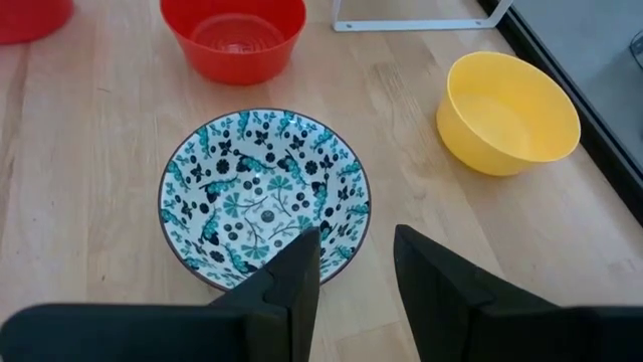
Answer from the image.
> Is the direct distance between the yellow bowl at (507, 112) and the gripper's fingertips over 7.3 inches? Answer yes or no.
Yes.
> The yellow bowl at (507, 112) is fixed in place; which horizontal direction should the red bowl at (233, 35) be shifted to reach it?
Right.
